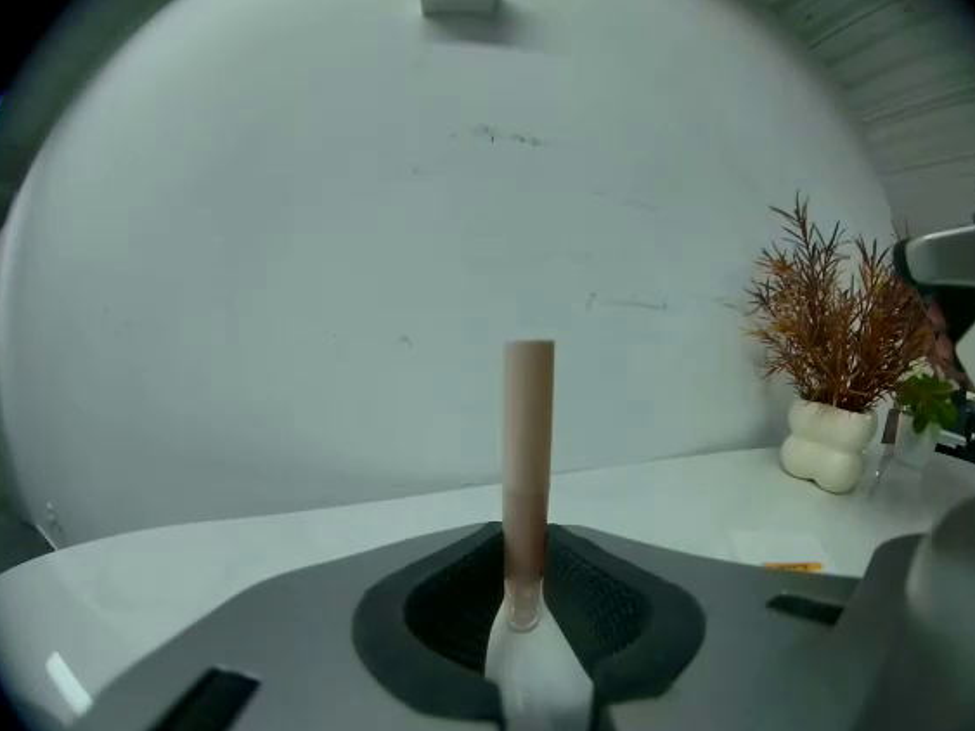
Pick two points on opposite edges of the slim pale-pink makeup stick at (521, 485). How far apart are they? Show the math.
True span ≈ 1.7 cm
Endpoints: (502, 485), (547, 486)
Span in the image = √((547 − 502)² + (486 − 485)²) = 45 px
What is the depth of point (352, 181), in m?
0.16
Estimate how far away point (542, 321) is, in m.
0.21
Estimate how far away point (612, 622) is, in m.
0.06
